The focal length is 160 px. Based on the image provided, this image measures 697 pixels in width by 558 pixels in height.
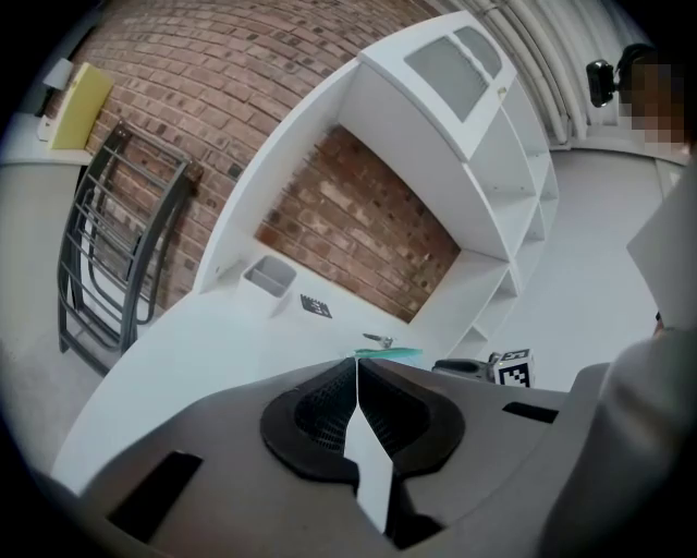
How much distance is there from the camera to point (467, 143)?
24.5 cm

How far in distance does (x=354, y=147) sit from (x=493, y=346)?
1.014 m

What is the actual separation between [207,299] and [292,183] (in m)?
0.414

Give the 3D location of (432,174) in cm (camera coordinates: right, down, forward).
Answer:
(21.8, -27.5, 37.8)

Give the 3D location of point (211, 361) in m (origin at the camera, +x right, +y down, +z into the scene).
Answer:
(-0.180, 0.108, 0.161)

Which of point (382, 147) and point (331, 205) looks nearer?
point (382, 147)

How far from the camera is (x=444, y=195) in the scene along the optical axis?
1.397 ft

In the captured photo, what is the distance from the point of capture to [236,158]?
0.389m

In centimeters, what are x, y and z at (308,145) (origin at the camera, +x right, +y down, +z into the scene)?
(-10.9, -33.3, 34.6)

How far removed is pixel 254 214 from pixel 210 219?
273 millimetres

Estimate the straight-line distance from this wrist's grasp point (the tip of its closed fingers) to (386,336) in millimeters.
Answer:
544

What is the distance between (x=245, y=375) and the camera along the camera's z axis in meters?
0.179

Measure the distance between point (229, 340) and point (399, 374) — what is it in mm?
248

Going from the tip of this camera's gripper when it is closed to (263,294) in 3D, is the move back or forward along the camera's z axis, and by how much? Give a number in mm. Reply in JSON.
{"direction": "forward", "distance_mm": 173}

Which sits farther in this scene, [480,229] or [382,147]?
[480,229]

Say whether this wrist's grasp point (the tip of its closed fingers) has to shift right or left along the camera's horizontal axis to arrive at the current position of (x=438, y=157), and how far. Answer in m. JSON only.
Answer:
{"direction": "right", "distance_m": 0.191}

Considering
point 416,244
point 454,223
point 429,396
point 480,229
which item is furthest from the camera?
point 416,244

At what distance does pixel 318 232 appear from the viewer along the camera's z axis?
0.550m

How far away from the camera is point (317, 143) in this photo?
0.440 metres

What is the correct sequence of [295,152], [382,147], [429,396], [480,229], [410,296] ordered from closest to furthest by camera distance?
[429,396]
[295,152]
[382,147]
[480,229]
[410,296]

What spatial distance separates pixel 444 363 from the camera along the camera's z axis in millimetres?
309

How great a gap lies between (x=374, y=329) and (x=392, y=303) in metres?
0.198

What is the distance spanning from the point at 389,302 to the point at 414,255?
9.43 inches

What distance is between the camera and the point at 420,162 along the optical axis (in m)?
0.364

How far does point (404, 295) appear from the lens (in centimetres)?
75.8

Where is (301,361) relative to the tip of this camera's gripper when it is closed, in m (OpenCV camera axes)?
(-0.099, 0.098, 0.161)

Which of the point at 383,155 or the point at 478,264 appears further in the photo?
the point at 478,264
